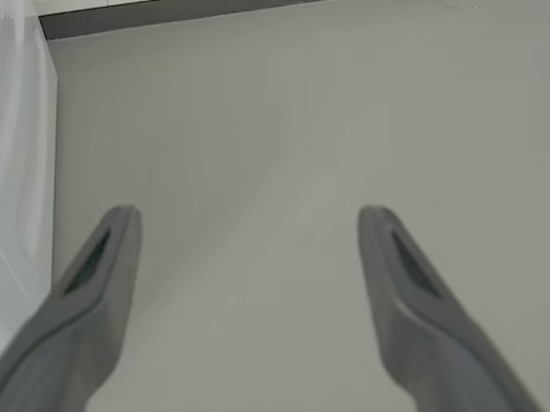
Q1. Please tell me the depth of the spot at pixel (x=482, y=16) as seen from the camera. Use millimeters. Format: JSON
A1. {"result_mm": 915}

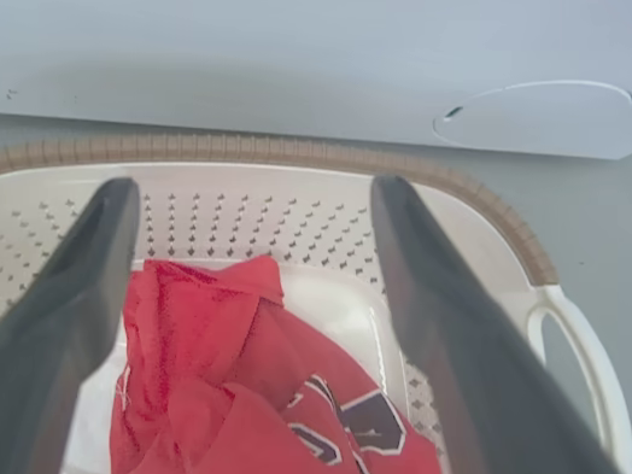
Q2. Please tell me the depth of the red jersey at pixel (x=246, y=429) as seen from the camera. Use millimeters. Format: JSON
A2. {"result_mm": 298}

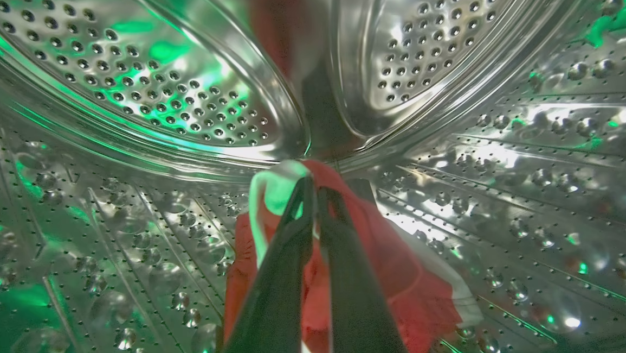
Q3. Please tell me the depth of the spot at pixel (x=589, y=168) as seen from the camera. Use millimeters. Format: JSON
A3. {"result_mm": 196}

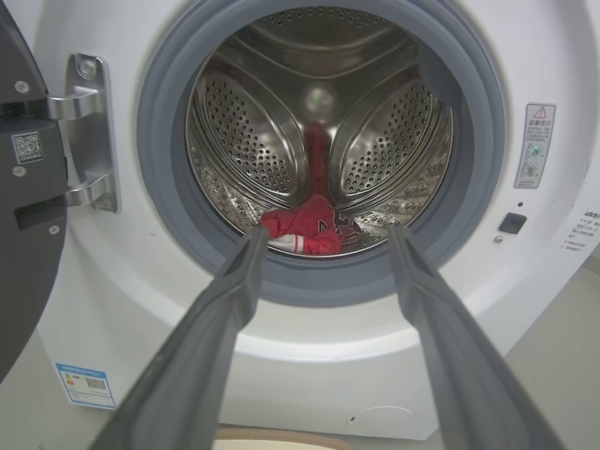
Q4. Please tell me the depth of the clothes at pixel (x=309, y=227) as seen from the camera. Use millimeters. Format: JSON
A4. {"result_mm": 570}

